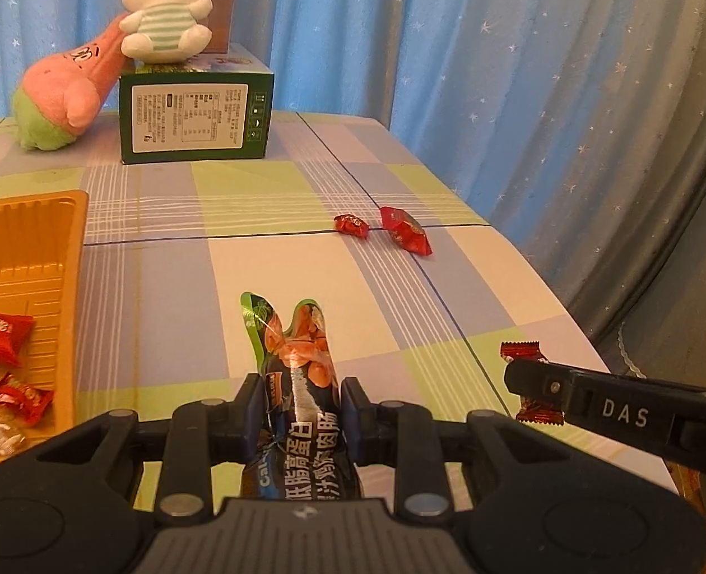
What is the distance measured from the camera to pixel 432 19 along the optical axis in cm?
74.0

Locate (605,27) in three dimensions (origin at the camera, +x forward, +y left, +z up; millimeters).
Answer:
(720, -628, 605)

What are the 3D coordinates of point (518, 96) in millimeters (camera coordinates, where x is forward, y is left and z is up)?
(858, -400, 440)

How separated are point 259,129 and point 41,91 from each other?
1.074 ft

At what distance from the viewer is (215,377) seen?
0.969 feet

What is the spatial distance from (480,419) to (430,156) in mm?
965

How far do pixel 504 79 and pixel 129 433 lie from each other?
3.135ft

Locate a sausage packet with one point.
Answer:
[296,371]

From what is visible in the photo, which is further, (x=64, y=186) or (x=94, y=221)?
(x=64, y=186)

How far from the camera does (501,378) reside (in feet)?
1.200

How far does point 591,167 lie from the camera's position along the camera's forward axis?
3.238 ft

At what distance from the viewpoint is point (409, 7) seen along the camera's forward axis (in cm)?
71.5

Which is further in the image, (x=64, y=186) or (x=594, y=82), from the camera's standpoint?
(x=594, y=82)

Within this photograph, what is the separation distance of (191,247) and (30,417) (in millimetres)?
233

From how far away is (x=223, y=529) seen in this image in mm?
53

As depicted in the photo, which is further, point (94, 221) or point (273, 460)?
point (94, 221)

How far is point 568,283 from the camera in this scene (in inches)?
46.09

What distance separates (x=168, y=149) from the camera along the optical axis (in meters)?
0.499
